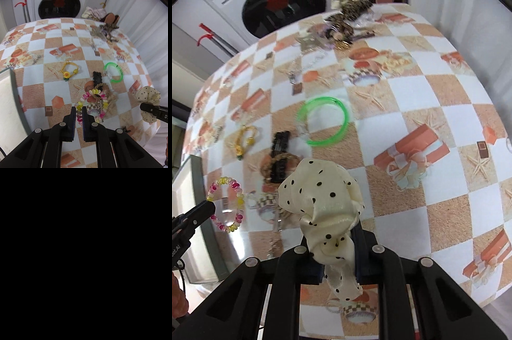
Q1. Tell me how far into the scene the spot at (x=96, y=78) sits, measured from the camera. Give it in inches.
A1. The spot at (x=96, y=78) has a depth from the camera of 9.0 inches.

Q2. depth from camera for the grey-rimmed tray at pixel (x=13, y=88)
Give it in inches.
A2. By my estimate, the grey-rimmed tray at pixel (x=13, y=88) is 5.9 inches from the camera.

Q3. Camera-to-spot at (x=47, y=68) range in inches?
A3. The distance between the lens and the spot at (x=47, y=68) is 8.3 inches.

